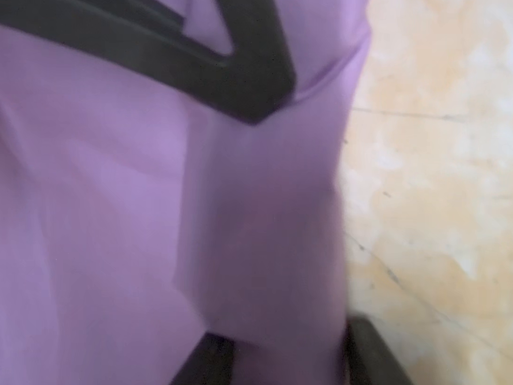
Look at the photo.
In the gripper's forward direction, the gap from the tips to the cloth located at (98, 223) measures 1.5 in.
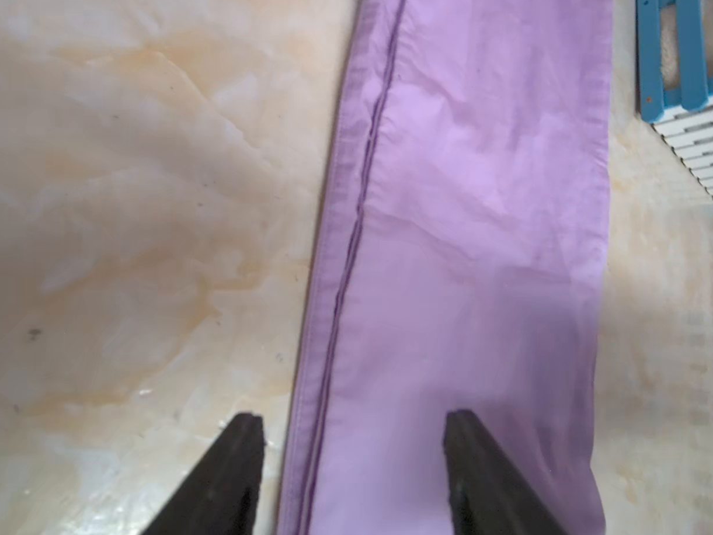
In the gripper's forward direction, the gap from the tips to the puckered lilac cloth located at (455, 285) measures 4.7 in.
